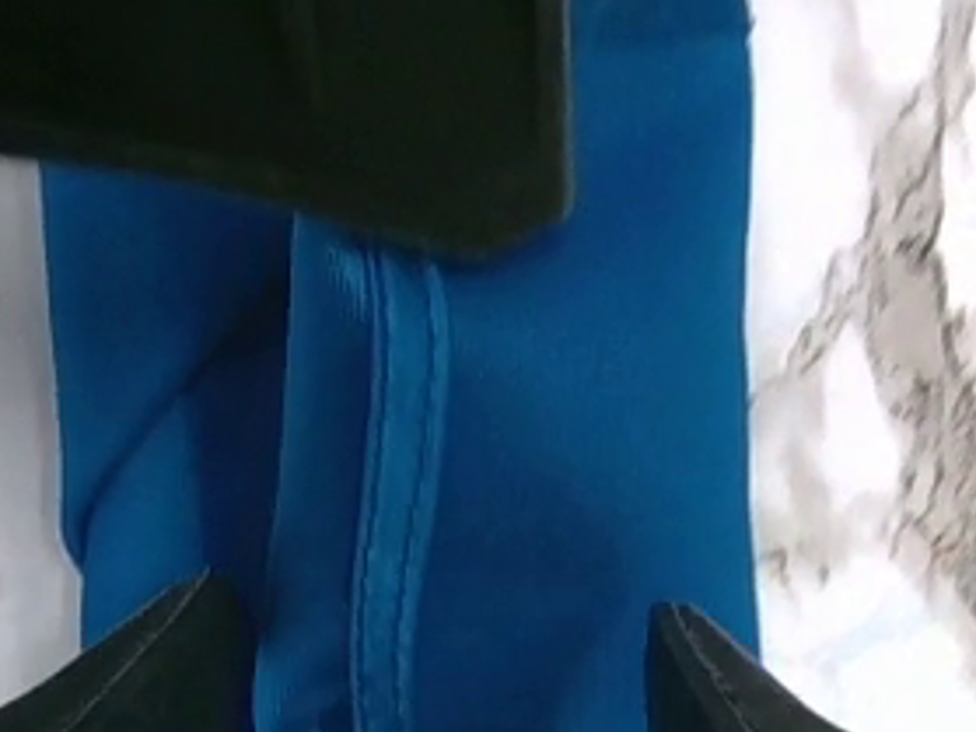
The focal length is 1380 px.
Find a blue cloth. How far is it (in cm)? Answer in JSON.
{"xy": [453, 474], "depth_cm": 14.7}
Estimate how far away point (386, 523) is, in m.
0.145
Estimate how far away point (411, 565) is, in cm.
14.8
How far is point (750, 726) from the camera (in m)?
0.104
